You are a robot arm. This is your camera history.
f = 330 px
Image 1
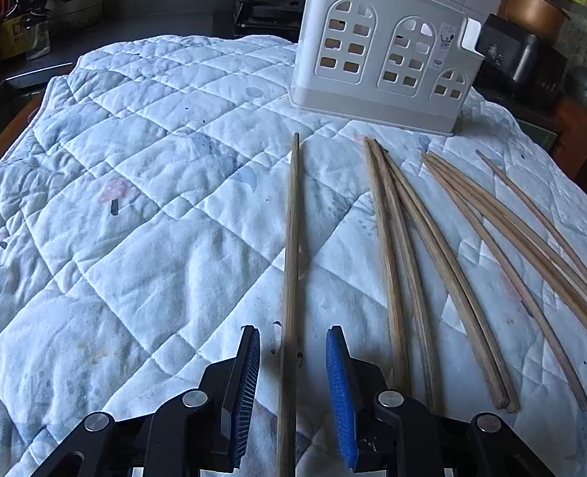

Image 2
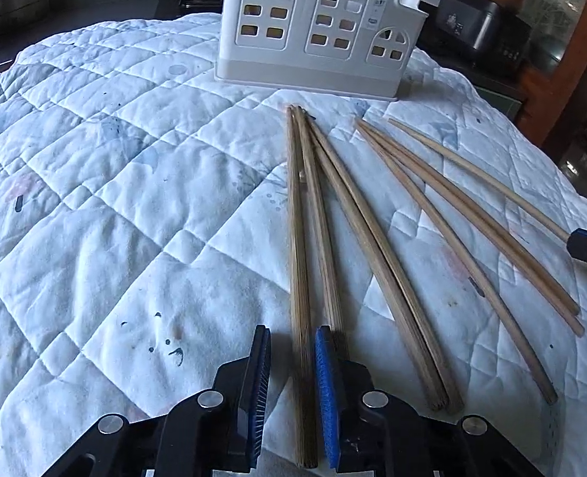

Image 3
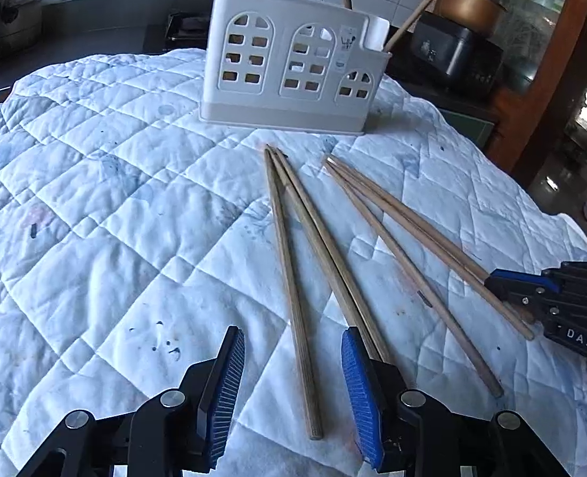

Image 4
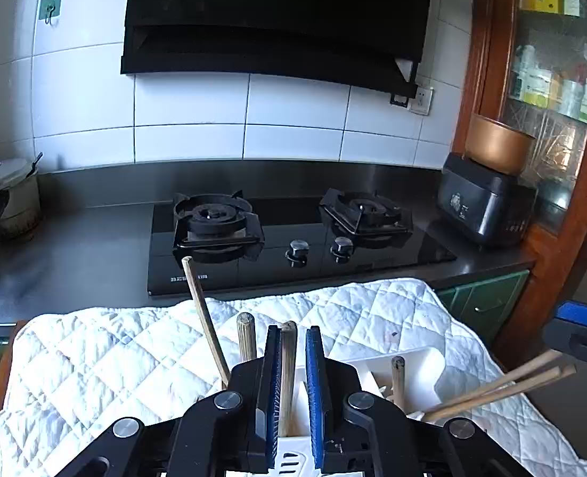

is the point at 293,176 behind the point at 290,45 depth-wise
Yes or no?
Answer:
yes
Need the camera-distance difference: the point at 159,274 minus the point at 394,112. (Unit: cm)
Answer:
That's about -47 centimetres.
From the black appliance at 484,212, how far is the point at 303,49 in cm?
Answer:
That's roughly 69 centimetres.
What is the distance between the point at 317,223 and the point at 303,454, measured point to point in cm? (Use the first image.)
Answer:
13 centimetres
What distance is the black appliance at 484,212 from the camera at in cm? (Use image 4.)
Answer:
83 centimetres.
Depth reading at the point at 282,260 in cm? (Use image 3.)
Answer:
It's roughly 20 centimetres from the lens.
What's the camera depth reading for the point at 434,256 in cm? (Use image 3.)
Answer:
Close to 24 centimetres.
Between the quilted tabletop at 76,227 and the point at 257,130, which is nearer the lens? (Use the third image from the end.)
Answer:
The quilted tabletop at 76,227 is nearer.
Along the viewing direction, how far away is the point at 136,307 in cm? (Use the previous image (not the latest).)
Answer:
Roughly 16 centimetres from the viewpoint.
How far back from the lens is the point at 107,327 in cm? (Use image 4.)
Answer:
Estimated at 42 centimetres.
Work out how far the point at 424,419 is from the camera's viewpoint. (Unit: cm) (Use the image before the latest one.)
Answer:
Somewhere near 7 centimetres.
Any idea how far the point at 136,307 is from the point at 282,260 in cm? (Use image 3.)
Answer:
Just about 9 centimetres.
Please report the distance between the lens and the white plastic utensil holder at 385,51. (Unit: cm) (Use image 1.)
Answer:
That's 26 centimetres.
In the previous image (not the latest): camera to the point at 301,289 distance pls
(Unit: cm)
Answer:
Estimated at 19 centimetres.
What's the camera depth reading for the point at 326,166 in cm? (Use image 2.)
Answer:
Approximately 20 centimetres.
